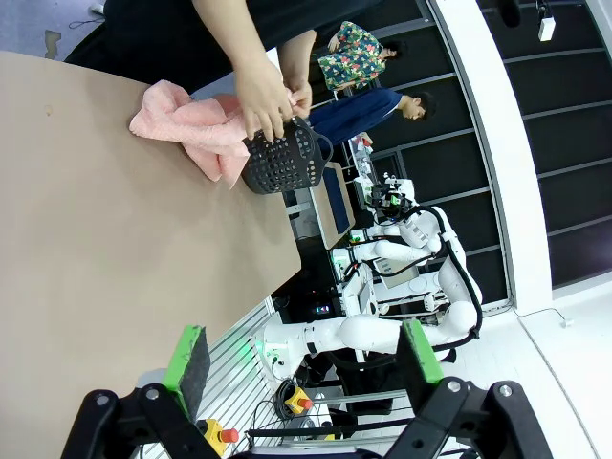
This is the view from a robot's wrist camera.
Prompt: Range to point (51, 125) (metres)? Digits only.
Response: 0.420

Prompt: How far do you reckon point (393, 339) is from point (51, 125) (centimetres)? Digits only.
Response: 103.1

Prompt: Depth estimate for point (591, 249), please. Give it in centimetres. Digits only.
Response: 394.4

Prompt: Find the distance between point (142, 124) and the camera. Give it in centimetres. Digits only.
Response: 61.3

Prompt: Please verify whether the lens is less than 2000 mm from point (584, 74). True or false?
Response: False.

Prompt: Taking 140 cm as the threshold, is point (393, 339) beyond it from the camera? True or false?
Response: False.

